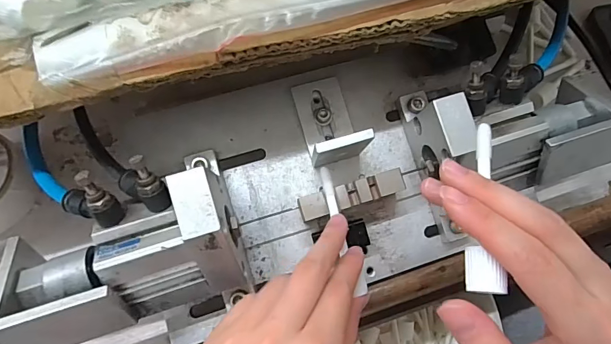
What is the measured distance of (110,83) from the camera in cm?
21.5

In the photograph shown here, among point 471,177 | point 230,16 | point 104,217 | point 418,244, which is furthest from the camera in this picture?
point 418,244

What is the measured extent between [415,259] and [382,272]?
26 millimetres

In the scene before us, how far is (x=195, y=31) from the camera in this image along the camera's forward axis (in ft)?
0.681

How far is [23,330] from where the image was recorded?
0.757 feet

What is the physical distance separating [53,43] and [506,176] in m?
0.267

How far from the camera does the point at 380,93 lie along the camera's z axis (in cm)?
30.7

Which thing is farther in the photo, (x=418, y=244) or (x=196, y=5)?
(x=418, y=244)

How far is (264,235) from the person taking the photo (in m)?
0.291

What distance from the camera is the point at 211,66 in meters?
0.219

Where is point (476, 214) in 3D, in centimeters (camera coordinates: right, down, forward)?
(7.4, 1.8, 17.0)

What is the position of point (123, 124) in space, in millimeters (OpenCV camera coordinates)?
(-130, -34, 310)

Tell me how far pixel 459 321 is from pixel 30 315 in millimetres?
209

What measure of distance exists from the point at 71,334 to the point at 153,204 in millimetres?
82

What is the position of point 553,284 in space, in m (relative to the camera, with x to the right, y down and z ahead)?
(0.100, 0.045, 0.156)

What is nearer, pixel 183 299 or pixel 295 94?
pixel 183 299

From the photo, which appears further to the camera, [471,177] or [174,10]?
[174,10]

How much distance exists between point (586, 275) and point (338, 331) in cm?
11.1

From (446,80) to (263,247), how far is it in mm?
182

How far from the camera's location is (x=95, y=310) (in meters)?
0.229

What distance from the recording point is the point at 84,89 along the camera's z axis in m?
0.217

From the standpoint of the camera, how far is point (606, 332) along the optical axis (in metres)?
0.153

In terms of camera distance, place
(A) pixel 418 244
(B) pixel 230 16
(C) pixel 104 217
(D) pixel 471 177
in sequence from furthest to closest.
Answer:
1. (A) pixel 418 244
2. (C) pixel 104 217
3. (B) pixel 230 16
4. (D) pixel 471 177
